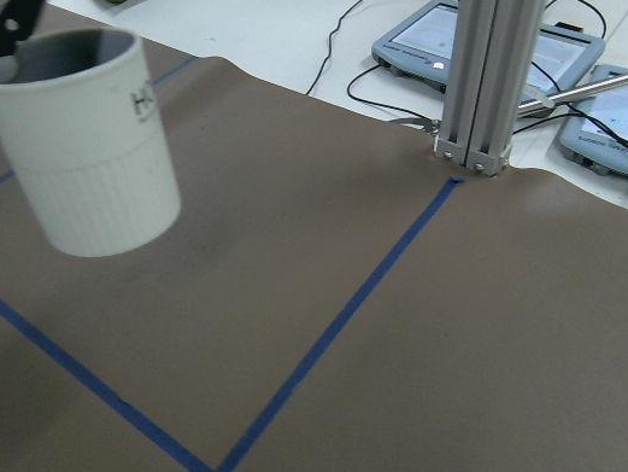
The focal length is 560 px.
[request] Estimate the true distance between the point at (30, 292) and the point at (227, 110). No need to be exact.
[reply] 12 inches
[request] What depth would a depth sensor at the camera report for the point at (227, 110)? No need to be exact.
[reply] 26 inches
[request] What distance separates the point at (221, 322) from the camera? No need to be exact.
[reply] 17 inches
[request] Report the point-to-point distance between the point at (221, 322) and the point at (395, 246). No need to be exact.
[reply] 7 inches
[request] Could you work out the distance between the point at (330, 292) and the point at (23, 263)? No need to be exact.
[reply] 11 inches
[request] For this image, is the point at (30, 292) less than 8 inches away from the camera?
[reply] no
